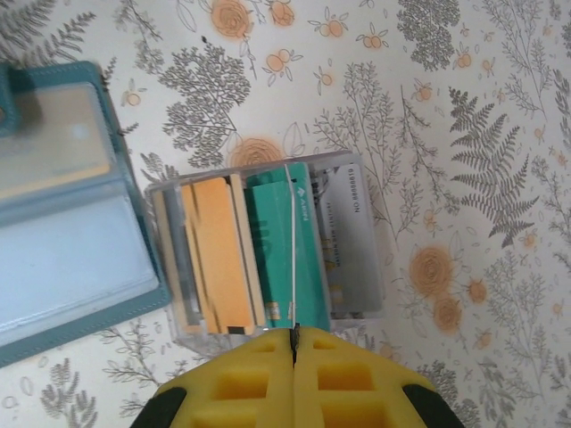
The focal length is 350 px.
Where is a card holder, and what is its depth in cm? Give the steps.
Position in the image: (80, 267)
Edge pixels: (84, 62), (84, 334)
Span in pixels = 334 − 62 = 272 px
True span ≈ 16.1 cm
Distance = focal length × true span / span in pixels = 350 × 16.1 / 272 = 20.7 cm
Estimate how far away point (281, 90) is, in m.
0.255
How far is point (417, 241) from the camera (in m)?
0.292
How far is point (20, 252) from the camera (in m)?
0.190
